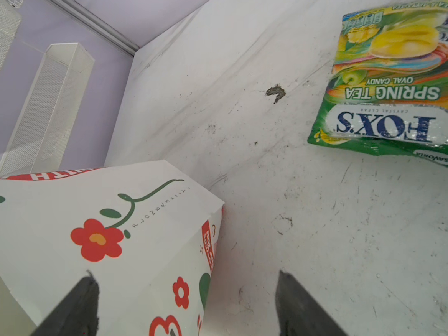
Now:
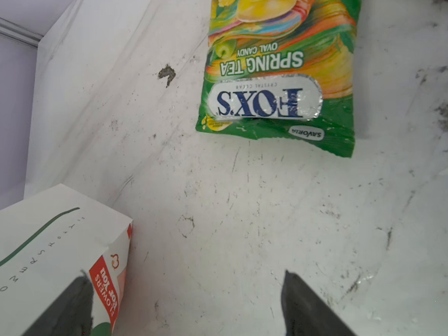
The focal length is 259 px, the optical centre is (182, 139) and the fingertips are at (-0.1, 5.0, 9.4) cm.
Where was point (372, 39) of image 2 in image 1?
out of view
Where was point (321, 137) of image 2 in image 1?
out of view
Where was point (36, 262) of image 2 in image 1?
[164, 207]
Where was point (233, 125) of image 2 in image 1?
[352, 141]
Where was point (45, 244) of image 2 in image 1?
[168, 196]
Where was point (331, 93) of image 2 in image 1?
out of view
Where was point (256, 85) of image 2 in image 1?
[383, 110]
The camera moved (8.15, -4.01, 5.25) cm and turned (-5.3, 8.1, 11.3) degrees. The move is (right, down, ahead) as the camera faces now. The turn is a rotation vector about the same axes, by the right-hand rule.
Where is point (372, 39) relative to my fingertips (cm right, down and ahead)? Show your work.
Match in image 1: out of view, so can't triangulate
Depth by eye ≈ 17.5 cm
Right of the camera ≈ 12.9 cm
Down from the camera ≈ -6.3 cm
Offset = (right, down, depth) - fingertips = (12.9, -6.3, 17.5) - (-0.1, 5.0, 9.4) = (13.0, -11.3, 8.1) cm
Would closing now pinch that exact spot? no
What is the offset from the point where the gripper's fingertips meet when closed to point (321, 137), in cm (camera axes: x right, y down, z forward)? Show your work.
Match in image 1: out of view, so can't triangulate
Depth by eye ≈ 17.3 cm
Right of the camera = (x - centre x) · depth / focal length = (321 - 182) · 17.3 / 259 = 9.3 cm
Down from the camera = (y - centre y) · depth / focal length = (137 - 139) · 17.3 / 259 = -0.1 cm
Offset = (right, down, depth) - fingertips = (9.3, -0.1, 17.3) - (-0.1, 5.0, 9.4) = (9.4, -5.1, 7.9) cm
Would closing now pinch that exact spot? no
